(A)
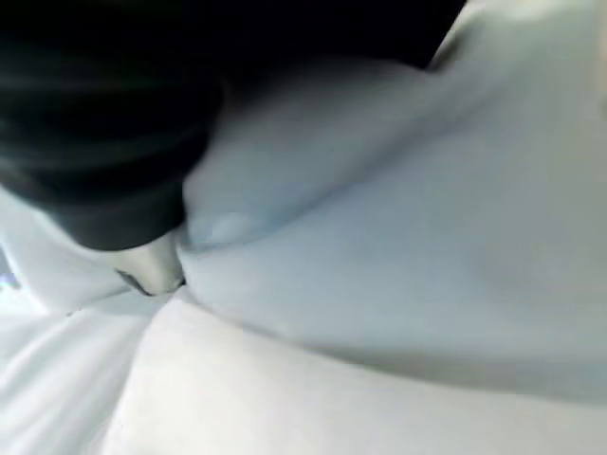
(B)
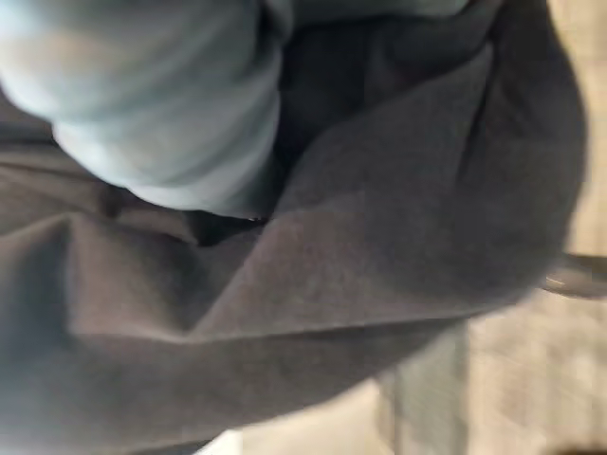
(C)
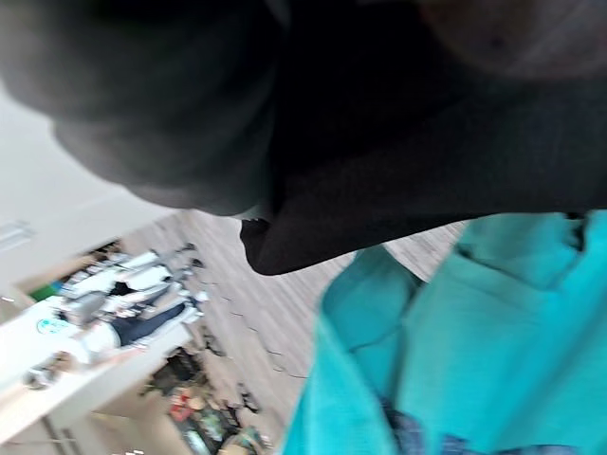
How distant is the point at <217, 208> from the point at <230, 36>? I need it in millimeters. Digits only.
48
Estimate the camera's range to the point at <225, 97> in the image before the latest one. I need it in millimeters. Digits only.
62
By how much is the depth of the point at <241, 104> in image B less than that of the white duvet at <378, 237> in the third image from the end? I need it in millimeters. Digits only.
22
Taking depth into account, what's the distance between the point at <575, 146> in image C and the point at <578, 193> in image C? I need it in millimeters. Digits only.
15
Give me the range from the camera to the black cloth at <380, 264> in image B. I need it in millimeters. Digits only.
77
